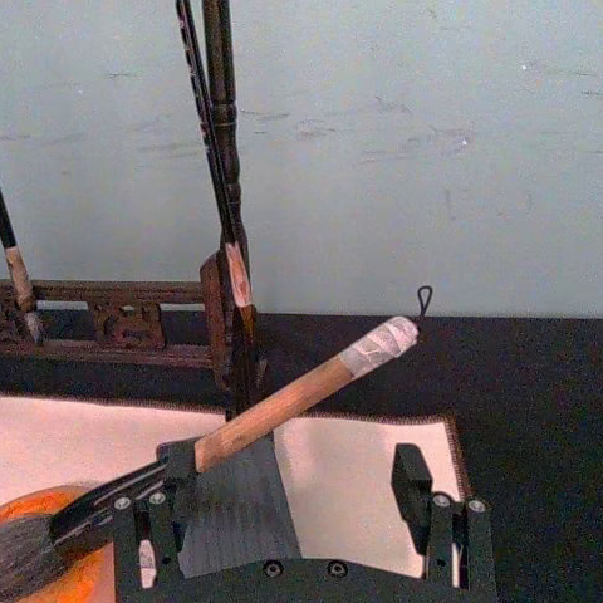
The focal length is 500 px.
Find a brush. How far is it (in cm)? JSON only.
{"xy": [25, 553], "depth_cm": 22.0}
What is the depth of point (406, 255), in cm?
43.8
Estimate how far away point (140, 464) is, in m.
0.321
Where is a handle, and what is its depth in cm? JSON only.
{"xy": [393, 338], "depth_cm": 21.0}
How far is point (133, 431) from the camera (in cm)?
34.3
